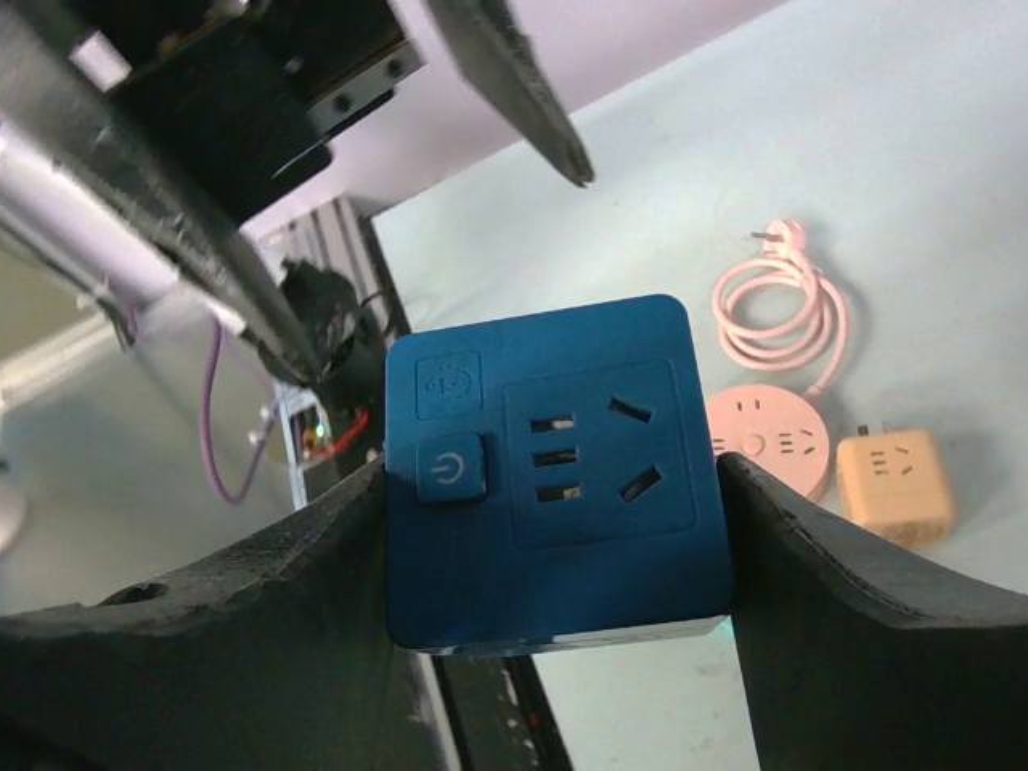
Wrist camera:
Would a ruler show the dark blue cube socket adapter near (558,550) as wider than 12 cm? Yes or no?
No.

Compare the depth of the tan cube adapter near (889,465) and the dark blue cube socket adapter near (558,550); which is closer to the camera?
dark blue cube socket adapter

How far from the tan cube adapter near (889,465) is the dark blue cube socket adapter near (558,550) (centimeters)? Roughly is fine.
36

